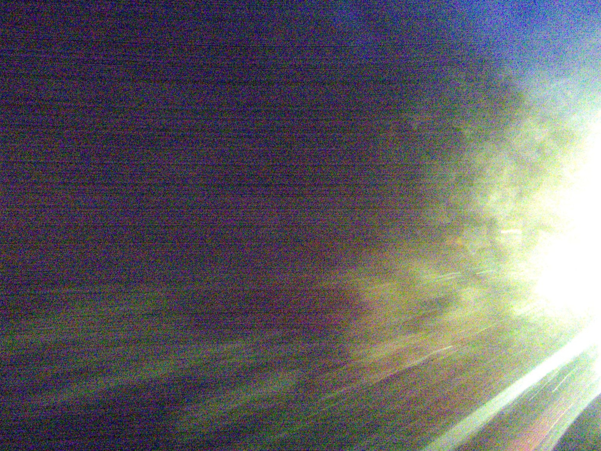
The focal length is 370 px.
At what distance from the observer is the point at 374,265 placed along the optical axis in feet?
19.4

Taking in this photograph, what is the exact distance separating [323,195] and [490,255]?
414 centimetres

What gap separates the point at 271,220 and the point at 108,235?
286cm

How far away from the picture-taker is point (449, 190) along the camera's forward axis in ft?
41.2

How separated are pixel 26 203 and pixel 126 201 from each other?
1169 millimetres

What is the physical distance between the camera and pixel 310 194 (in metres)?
8.34

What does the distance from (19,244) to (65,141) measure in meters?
3.30

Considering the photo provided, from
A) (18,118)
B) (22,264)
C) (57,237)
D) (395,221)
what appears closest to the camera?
(22,264)

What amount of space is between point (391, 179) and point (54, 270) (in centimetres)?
754

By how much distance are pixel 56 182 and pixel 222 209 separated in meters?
2.38

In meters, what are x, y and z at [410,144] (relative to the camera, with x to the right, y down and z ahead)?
(3.34, -2.38, 11.32)

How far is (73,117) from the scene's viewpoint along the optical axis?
718 centimetres

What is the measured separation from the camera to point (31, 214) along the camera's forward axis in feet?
14.6

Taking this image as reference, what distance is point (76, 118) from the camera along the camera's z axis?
7.22 metres

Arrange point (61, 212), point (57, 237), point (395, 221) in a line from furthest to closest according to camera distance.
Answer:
point (395, 221) → point (61, 212) → point (57, 237)

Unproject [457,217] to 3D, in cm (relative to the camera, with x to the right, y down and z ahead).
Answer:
(413, -21, 980)

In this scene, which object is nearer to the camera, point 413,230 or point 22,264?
point 22,264

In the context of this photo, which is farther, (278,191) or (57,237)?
(278,191)

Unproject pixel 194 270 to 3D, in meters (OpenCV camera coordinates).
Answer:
(-1.19, 0.48, 4.19)

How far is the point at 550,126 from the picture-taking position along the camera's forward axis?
29.2 m

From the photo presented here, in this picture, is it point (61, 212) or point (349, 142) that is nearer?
point (61, 212)

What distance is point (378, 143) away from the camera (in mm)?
9446

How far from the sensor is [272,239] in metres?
5.67
